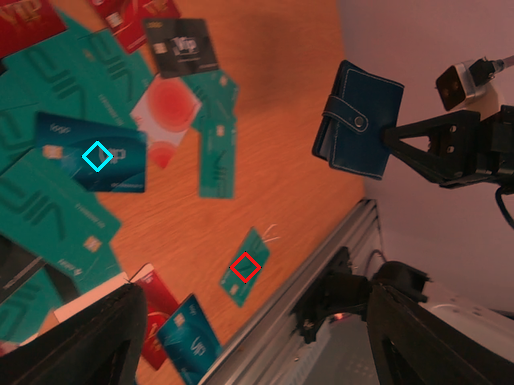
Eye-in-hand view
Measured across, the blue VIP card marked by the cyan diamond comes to 5.0 cm.
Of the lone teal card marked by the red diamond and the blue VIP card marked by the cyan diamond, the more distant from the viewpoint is the lone teal card.
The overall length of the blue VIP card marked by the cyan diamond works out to 8.3 cm.
